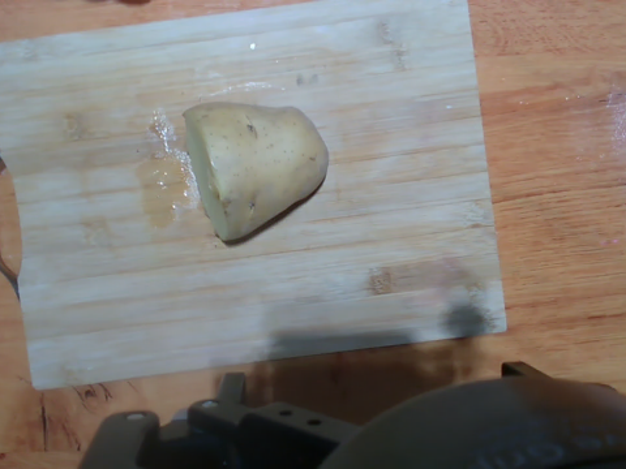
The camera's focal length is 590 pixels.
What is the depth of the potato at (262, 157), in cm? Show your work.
True size ≈ 8.2 cm
Edges: (196, 178), (321, 140)
Apparent size = √((321 − 196)² + (178 − 140)²) = 131 px
Distance from the camera = focal length × true size ÷ apparent size = 590 × 8.2 ÷ 131 = 36.9 cm
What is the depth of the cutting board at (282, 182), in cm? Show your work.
True size ≈ 32.4 cm
Edges: (20, 215), (484, 157)
Apparent size = √((484 − 20)² + (215 − 157)²) = 468 px
Distance from the camera = focal length × true size ÷ apparent size = 590 × 32.4 ÷ 468 = 40.8 cm
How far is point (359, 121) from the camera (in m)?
0.408
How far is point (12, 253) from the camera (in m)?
0.426
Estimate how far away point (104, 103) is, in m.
0.408
